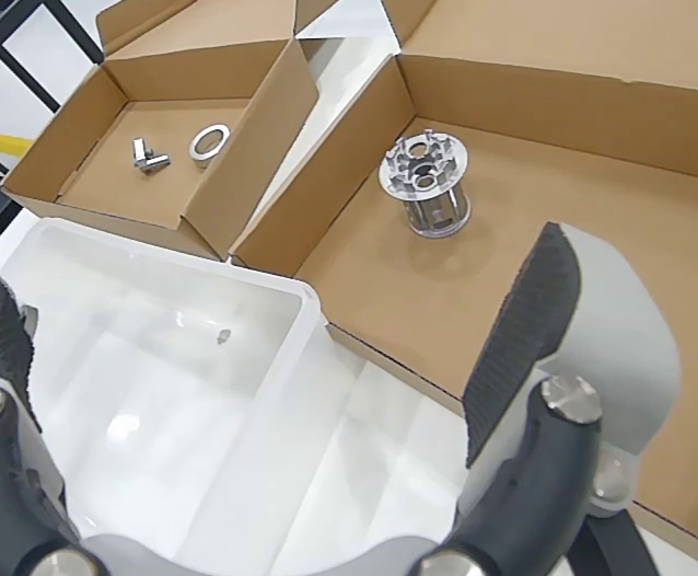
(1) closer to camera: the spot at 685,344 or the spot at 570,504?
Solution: The spot at 570,504.
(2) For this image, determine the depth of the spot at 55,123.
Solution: 0.580 metres.
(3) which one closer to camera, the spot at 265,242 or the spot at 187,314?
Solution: The spot at 265,242.
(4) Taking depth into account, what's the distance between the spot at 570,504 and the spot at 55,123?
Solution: 0.671 metres.
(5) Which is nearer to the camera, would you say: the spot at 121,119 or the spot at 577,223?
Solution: The spot at 577,223.
